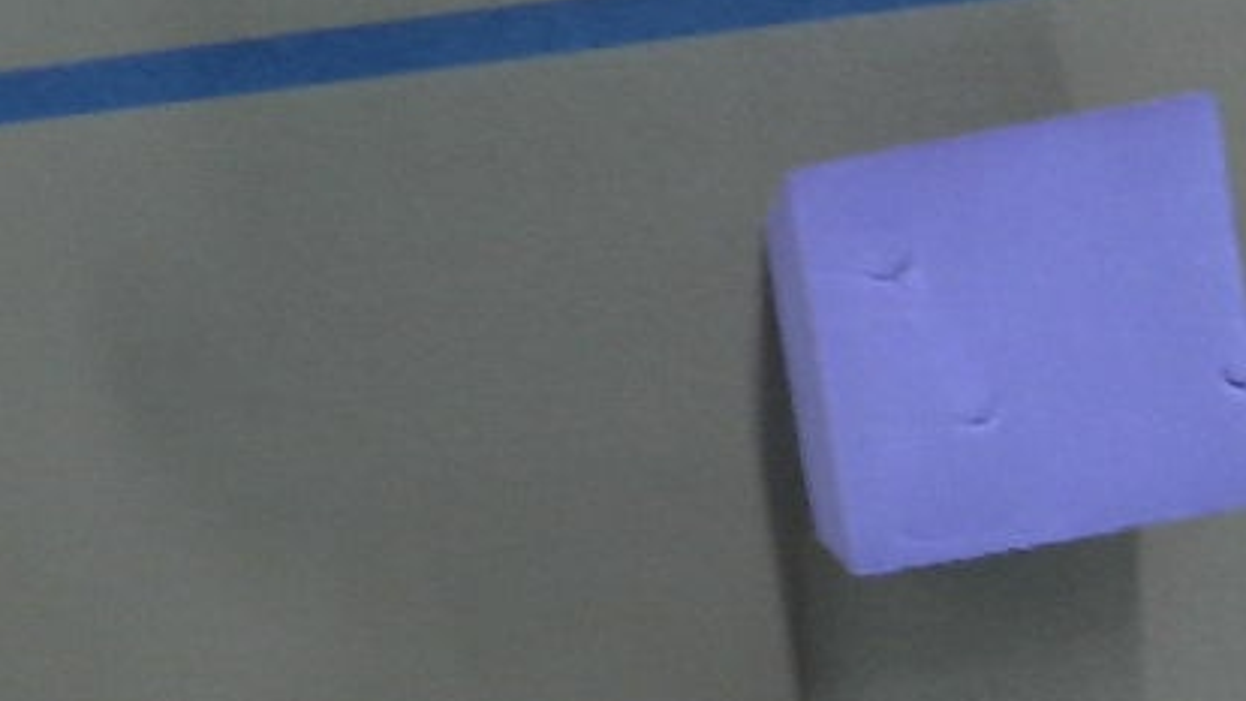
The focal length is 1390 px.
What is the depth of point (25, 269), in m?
0.272
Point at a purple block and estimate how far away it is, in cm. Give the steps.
Pixel: (1021, 353)
Endpoints: (983, 133), (1054, 539)
Span in the image = √((1054 − 983)² + (539 − 133)²) = 412 px
Real span ≈ 6.1 cm
Depth = focal length × real span / span in the image = 1390 × 6.1 / 412 = 20.6 cm
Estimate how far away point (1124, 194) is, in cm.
20.3
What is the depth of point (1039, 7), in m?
0.262
